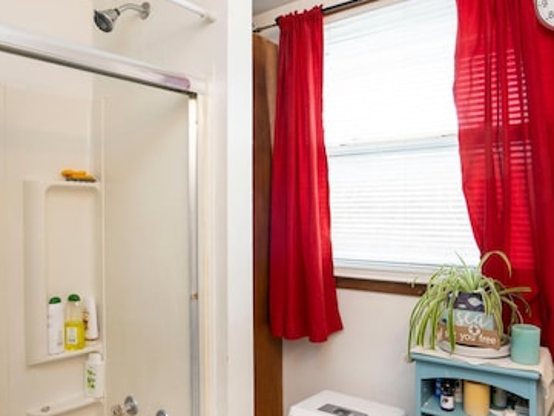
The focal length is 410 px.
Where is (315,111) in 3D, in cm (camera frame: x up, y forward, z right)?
(43, 183, 17)

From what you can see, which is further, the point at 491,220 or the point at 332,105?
the point at 332,105

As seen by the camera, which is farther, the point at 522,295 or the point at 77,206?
the point at 77,206

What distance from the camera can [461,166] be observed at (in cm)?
152

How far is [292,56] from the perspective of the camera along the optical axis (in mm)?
1904

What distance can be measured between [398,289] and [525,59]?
3.13ft

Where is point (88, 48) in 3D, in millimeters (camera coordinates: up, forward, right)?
(452, 1163, -535)

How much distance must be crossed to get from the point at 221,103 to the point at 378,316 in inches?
43.3

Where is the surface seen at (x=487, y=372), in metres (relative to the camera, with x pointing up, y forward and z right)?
(-0.51, 1.27, 0.65)

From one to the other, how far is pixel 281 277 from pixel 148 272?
1.90ft

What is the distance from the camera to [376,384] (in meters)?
1.77

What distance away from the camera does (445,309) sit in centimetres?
141

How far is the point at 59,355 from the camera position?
5.83 ft

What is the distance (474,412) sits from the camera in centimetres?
131

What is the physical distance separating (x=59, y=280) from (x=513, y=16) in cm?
208

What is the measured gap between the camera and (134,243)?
1772 mm

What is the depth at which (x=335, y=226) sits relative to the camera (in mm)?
1940

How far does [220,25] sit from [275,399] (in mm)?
1676

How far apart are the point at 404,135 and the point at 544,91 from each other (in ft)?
1.66

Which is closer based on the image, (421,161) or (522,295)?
(522,295)

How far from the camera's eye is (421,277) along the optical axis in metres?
1.65
